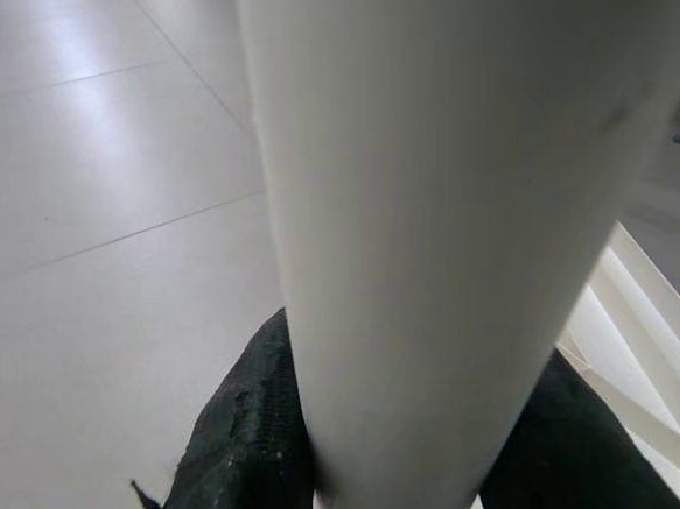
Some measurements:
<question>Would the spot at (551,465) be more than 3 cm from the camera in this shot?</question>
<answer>Yes.</answer>
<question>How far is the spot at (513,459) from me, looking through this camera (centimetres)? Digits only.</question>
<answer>6</answer>
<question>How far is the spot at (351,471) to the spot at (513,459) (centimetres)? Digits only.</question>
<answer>2</answer>
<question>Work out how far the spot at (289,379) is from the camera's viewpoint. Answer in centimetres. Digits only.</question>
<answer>7</answer>
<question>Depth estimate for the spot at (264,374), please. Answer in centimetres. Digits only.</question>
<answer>7</answer>
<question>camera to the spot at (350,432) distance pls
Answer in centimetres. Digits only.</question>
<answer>6</answer>
